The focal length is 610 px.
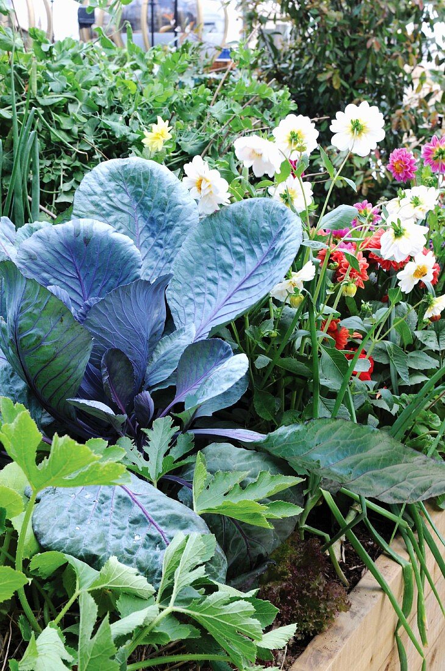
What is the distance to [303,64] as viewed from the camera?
316cm

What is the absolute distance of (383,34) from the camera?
2973mm

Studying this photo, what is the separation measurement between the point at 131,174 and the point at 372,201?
2338mm

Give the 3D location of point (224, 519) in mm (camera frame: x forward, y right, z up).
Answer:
(685, 2, -208)

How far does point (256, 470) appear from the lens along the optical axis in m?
0.69

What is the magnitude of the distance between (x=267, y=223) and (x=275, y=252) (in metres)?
0.05

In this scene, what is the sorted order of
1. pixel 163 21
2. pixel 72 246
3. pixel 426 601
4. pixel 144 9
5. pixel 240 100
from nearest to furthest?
1. pixel 72 246
2. pixel 426 601
3. pixel 240 100
4. pixel 144 9
5. pixel 163 21

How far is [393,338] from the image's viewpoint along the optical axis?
1102 millimetres

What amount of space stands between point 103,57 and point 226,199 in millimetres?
1095

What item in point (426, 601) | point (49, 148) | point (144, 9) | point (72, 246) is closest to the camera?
point (72, 246)

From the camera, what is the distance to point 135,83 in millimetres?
1609

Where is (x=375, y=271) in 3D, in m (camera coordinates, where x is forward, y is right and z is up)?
(1.26, 0.32, 0.13)

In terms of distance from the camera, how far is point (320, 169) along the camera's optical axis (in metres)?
2.83

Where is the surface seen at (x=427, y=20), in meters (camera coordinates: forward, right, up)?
(3.09, 1.05, 1.60)

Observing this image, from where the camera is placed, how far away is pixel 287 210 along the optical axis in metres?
0.81

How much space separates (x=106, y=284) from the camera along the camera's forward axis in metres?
0.81

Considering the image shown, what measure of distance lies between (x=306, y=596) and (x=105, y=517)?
0.29 m

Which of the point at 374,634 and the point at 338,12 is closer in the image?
the point at 374,634

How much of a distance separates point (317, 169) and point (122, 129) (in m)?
1.63

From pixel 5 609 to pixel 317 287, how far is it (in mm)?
566

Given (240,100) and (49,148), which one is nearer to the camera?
(49,148)

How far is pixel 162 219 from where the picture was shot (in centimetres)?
91

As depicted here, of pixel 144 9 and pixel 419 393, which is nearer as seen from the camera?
pixel 419 393
